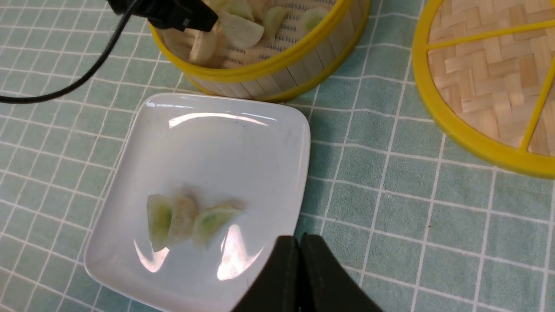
Q1. Please give distance of point <258, 101> from point <138, 119>. Report lengths in cm. Use a full sentence.
A1. The segment joining point <258, 101> and point <138, 119> has a length of 16.2 cm.

Q2. Point <82, 239>: more than 36 cm from the lens or not?
A2. yes

Q3. What is the distance between the camera and point <334, 199>? Report lengths in cm. Use a full sentence.
A3. The camera sees point <334, 199> at a depth of 39.9 cm.

Q4. How far is point <148, 274> from where the picture was taken? Report lengths in cm. Use a full sentence.
A4. The camera is separated from point <148, 274> by 44.5 cm.

Q5. i need the depth for point <386, 288>
Report lengths in cm. Use a full sentence.
A5. Point <386, 288> appears at a camera distance of 35.7 cm.

